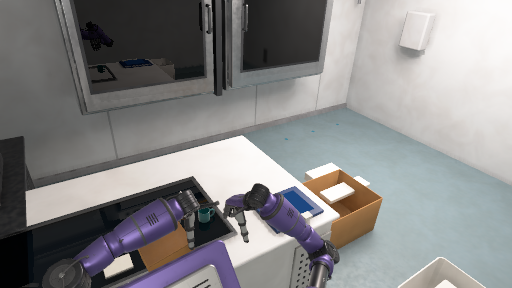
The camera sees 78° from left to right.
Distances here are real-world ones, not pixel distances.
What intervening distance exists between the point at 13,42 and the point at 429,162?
5.116m

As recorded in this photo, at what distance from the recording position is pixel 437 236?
324.5 centimetres

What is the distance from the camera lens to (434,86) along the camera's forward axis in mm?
4617

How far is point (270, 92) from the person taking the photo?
4.994 meters

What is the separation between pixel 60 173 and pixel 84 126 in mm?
643

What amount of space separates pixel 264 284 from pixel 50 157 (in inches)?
116.92

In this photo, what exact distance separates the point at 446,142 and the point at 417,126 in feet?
1.597

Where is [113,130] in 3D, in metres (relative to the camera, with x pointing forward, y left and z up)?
(3.900, 1.745, 0.165)

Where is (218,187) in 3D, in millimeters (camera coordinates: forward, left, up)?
(2359, 278, -322)

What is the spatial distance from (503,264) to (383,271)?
1176 millimetres

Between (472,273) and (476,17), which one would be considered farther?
(476,17)

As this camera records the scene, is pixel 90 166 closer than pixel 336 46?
Yes

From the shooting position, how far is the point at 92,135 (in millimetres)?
3788

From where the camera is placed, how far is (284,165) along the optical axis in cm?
426.8

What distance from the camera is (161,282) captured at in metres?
0.828

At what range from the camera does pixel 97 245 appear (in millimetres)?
1078

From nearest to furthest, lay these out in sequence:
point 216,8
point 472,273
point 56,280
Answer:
point 56,280
point 472,273
point 216,8

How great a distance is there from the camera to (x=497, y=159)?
4.153 metres

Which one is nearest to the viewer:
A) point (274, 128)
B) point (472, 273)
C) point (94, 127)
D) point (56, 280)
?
point (56, 280)

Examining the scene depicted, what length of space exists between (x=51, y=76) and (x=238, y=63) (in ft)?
6.508

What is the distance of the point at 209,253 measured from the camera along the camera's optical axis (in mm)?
908

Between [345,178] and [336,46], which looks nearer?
[345,178]

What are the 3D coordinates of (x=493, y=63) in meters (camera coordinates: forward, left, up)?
(3.938, -2.938, 0.996)
